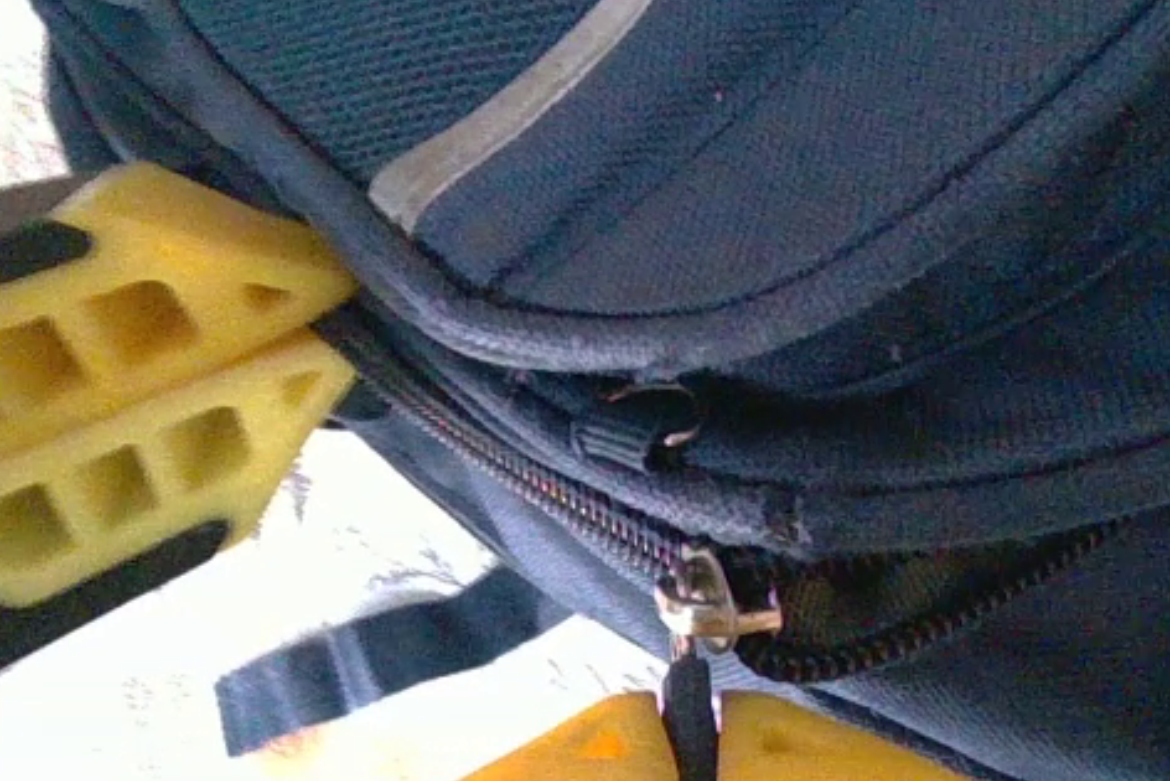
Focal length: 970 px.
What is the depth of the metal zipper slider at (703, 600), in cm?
9.7
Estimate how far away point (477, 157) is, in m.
0.10
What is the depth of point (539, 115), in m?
0.10
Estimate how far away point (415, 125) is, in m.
0.11
